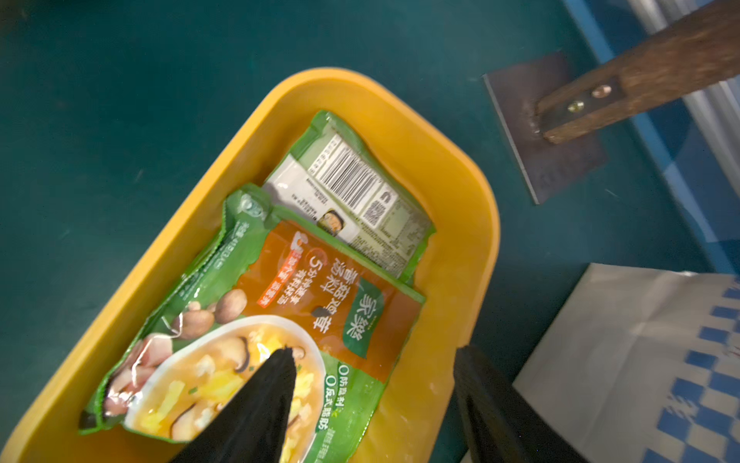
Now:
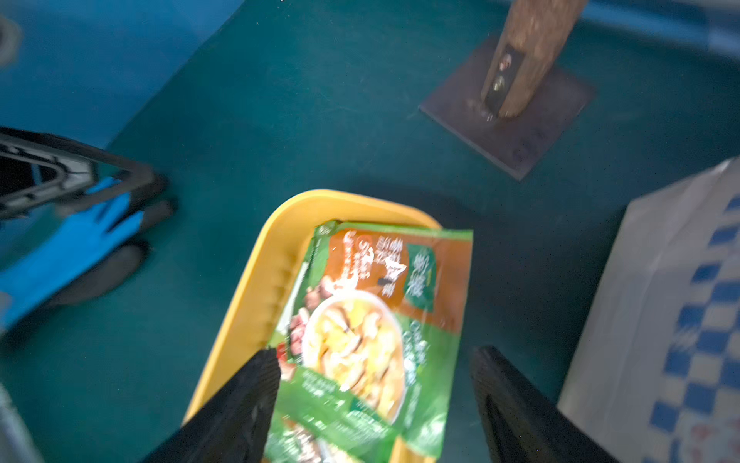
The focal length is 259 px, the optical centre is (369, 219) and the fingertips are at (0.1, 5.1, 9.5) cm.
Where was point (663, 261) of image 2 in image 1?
[647, 330]
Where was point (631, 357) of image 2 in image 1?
[613, 400]
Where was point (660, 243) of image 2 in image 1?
[638, 313]
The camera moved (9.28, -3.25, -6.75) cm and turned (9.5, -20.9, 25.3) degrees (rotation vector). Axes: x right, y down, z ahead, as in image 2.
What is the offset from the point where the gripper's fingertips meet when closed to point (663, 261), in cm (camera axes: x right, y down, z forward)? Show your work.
Match in image 1: (647, 330)
Lens distortion: small
With the camera's turn undone = (647, 330) rotated by (-9.5, 20.9, -25.3) degrees = (1132, 210)
Disparity in x = 1132 - 663 = 469 px
Pixels from centre = 1132 - 369 = 763 px
Depth = (focal length * move right - pixels from centre * move ahead) / disparity = (259 * 9.28 - 763 * (-6.75)) / 469 = (2403.52 - (-5150.25)) / 469 = 7553.77 / 469 = 16.1 cm
Right of the camera = (x - centre x) * depth / focal length = (663 - 369) * 16.1 / 259 = 18.3 cm
Down from the camera = (y - centre y) * depth / focal length = (261 - 219) * 16.1 / 259 = 2.6 cm
From the fingertips = (right, down, depth) - fingertips = (18.3, 2.6, 16.1) - (0.1, 5.1, 9.5) = (18.2, -2.5, 6.6) cm
Is that point where the fingertips would close? no
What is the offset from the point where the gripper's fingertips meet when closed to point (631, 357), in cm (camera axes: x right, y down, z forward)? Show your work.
Match in image 1: (613, 400)
Lens distortion: small
With the camera's turn undone = (613, 400) rotated by (-9.5, 20.9, -25.3) degrees = (1166, 375)
Disparity in x = 1166 - 631 = 535 px
Pixels from centre = 1166 - 369 = 797 px
Depth = (focal length * move right - pixels from centre * move ahead) / disparity = (259 * 9.28 - 797 * (-6.75)) / 535 = (2403.52 - (-5379.75)) / 535 = 7783.27 / 535 = 14.5 cm
Right of the camera ~ 14.7 cm
Down from the camera ~ 7.2 cm
From the fingertips = (right, down, depth) - fingertips = (14.7, 7.2, 14.5) - (0.1, 5.1, 9.5) = (14.6, 2.1, 5.0) cm
Is that point where the fingertips would close? no
